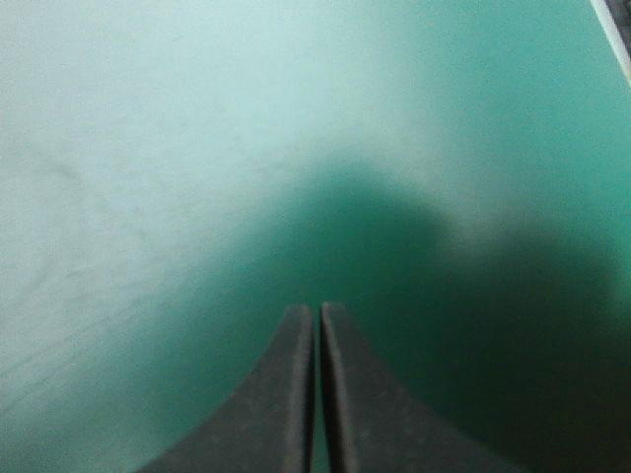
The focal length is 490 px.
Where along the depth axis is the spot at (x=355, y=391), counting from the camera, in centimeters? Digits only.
8
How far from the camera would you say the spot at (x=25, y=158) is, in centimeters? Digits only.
23
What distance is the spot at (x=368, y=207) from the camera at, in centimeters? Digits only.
32
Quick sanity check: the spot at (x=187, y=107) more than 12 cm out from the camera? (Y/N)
Y
